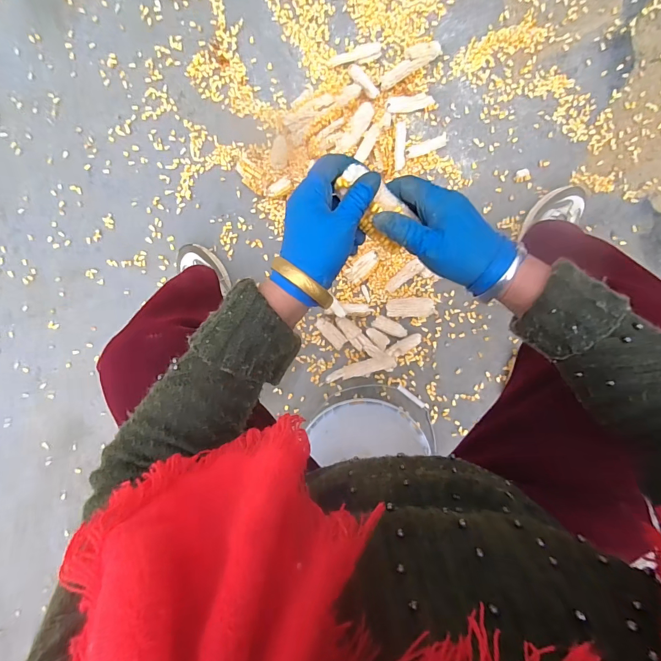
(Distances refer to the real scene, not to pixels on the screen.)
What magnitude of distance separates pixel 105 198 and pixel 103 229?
0.066 metres

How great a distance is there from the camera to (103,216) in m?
0.805

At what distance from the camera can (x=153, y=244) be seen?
0.812 m

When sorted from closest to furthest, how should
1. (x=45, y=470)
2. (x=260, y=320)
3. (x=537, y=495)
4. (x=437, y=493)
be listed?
(x=260, y=320) < (x=437, y=493) < (x=537, y=495) < (x=45, y=470)

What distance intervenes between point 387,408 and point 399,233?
557mm

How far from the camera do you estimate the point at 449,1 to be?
76.2 cm

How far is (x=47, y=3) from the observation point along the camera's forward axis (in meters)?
0.756

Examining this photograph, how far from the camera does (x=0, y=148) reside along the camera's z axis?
30.78 inches

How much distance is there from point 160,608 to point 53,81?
1.041 meters

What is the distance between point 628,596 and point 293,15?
1002 mm

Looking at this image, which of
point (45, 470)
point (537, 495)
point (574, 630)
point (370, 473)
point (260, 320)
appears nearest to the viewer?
point (574, 630)

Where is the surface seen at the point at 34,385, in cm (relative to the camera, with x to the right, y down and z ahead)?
(-69.2, 12.9, 85.4)

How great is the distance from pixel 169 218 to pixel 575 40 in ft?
3.090

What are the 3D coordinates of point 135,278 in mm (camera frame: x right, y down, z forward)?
(-433, -116, 814)

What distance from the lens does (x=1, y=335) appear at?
0.838 metres

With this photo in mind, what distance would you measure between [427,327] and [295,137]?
0.494 meters

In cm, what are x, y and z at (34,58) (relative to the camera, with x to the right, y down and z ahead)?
(-61.3, -56.4, 76.3)

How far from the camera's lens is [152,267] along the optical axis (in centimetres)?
81.5

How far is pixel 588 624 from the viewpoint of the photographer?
0.165 metres

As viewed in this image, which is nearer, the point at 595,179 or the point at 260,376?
the point at 260,376

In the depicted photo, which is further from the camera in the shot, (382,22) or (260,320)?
(382,22)

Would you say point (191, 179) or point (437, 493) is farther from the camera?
point (191, 179)

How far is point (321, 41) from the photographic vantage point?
765 millimetres
